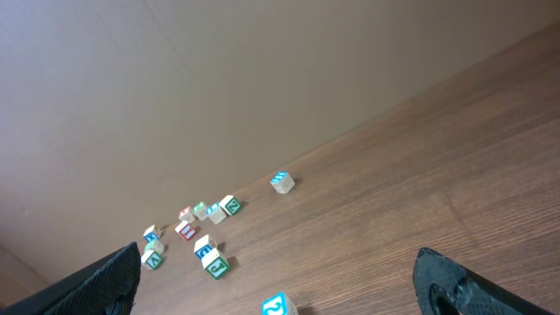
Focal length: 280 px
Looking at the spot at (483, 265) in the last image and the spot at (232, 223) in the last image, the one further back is the spot at (232, 223) in the last image.
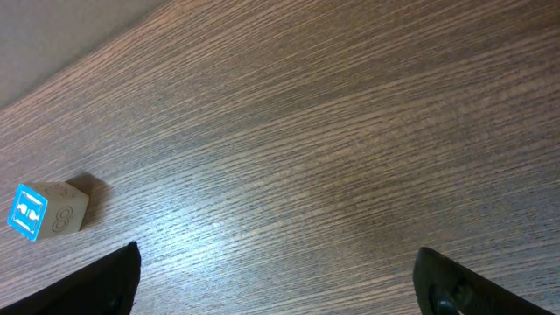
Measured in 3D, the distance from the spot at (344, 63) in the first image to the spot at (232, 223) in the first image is 0.386m.
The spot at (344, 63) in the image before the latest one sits 0.554m from the camera.
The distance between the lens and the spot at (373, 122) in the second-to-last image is 0.579m.
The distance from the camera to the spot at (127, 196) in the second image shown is 0.195m.
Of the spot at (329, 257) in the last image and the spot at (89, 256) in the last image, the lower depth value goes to the spot at (329, 257) in the last image.
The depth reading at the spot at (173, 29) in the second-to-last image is 0.545m.
